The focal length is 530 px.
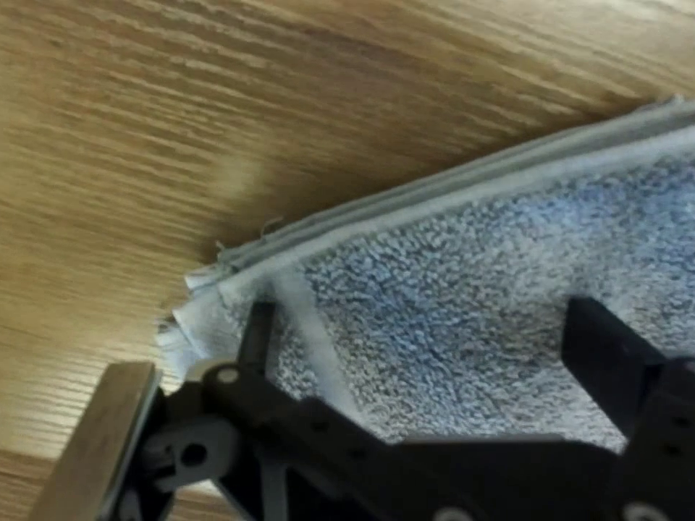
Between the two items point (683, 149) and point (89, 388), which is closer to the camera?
point (683, 149)

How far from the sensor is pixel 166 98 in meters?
0.146

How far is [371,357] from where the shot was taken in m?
0.168

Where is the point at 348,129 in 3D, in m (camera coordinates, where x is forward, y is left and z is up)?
(0.151, 0.000, 0.037)

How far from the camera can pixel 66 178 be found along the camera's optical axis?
6.04 inches

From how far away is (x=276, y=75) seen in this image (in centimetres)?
14.6

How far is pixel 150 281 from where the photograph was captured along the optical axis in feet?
0.548

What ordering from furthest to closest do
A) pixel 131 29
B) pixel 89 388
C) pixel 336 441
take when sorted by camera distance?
pixel 89 388 → pixel 131 29 → pixel 336 441

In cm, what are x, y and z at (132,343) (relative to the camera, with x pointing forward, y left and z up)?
(17.6, 7.2, -2.8)

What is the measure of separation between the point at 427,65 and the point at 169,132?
0.244ft

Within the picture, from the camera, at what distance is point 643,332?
16.7cm

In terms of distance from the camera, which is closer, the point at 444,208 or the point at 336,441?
the point at 336,441

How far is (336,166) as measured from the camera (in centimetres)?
15.5

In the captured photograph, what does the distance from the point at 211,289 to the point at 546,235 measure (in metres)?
0.100

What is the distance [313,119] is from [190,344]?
81 mm

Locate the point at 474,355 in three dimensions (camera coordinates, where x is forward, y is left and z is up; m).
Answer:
(0.169, -0.040, -0.030)

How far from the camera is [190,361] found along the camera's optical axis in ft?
0.566

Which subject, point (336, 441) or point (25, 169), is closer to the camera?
point (336, 441)

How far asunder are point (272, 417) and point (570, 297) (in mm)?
106

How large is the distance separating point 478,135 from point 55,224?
0.421ft

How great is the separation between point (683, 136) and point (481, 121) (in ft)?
0.172

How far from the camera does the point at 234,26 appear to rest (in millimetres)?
141

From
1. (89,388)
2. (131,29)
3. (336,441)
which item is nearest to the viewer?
(336,441)
